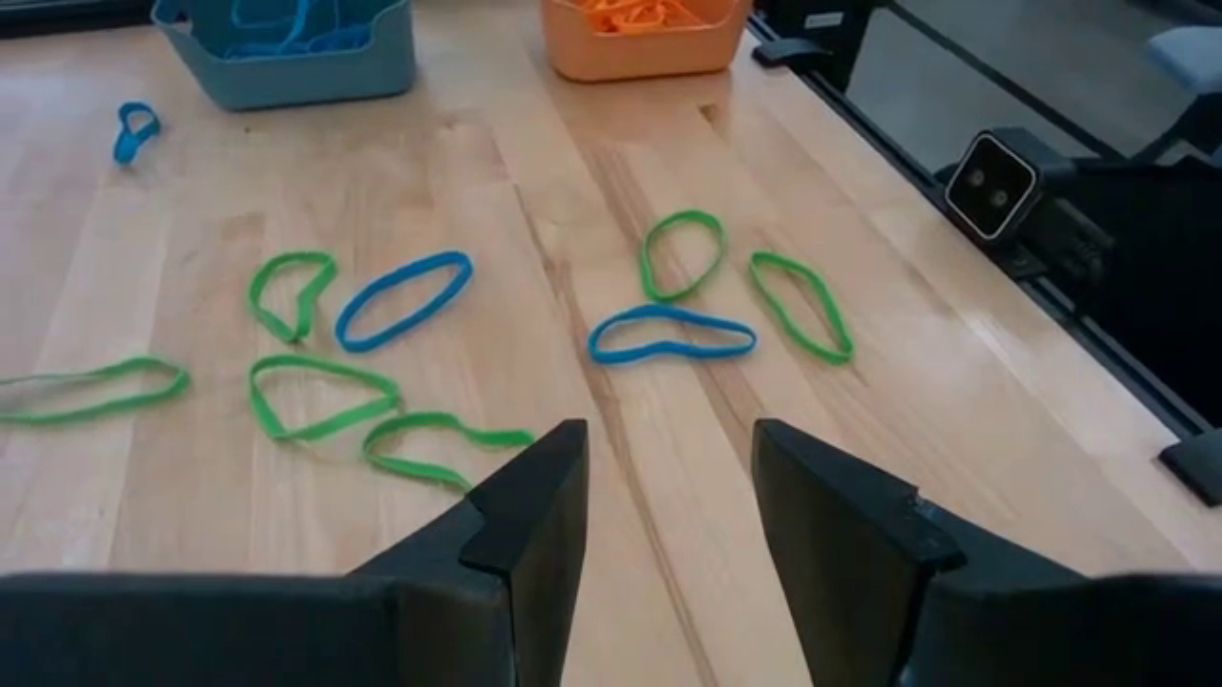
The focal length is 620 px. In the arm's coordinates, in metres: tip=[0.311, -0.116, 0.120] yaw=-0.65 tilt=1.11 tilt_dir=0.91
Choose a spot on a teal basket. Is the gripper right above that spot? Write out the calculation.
Teal basket: at (367, 69)
Going straight down, the gripper lands at: (638, 673)
Gap right in the image ≈ -0.173 m
Gap up in the image ≈ 0.350 m
Image right, in the arm's axes = (cos(yaw), sin(yaw)) = (cos(-0.65), sin(-0.65)) = (0.796, -0.605)
Image up, in the arm's axes = (-sin(yaw), cos(yaw)) = (0.605, 0.796)
Move = gap right × image right + gap up × image up = -0.173 × (0.796, -0.605) + 0.350 × (0.605, 0.796) = (0.074, 0.383) m
Goal = tip + move = (0.311, -0.116) + (0.074, 0.383) = (0.385, 0.267) m
Distance to move = √(0.074² + 0.383²) = 0.390 m
Lined up (within 0.02 m)? 0.390 ≥ 0.02, so no
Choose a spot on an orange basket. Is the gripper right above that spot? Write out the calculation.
Orange basket: at (596, 56)
Going straight down, the gripper lands at: (638, 673)
Gap right in the image ≈ -0.023 m
Gap up in the image ≈ 0.377 m
Image right, in the arm's axes = (cos(yaw), sin(yaw)) = (cos(-0.65), sin(-0.65)) = (0.796, -0.605)
Image up, in the arm's axes = (-sin(yaw), cos(yaw)) = (0.605, 0.796)
Move = gap right × image right + gap up × image up = -0.023 × (0.796, -0.605) + 0.377 × (0.605, 0.796) = (0.210, 0.314) m
Goal = tip + move = (0.311, -0.116) + (0.210, 0.314) = (0.521, 0.198) m
Distance to move = √(0.210² + 0.314²) = 0.378 m
Lined up (within 0.02 m)? 0.378 ≥ 0.02, so no
